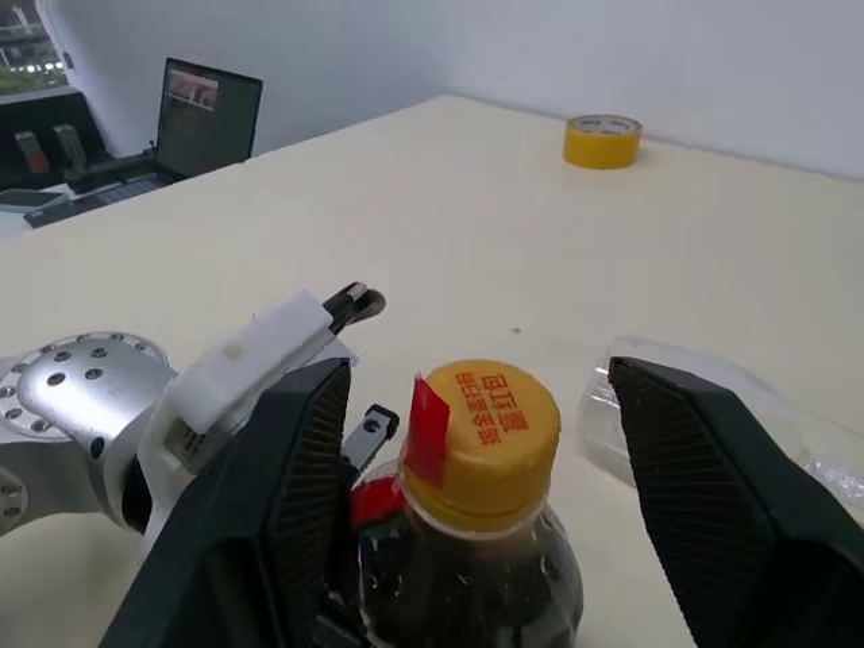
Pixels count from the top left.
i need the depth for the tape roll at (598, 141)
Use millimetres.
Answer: 613 millimetres.
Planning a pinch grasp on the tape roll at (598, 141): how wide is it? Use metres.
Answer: 0.084 metres.
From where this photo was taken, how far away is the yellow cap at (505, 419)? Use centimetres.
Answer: 8.8 centimetres.
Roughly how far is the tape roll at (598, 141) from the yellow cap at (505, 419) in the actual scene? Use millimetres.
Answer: 600 millimetres.
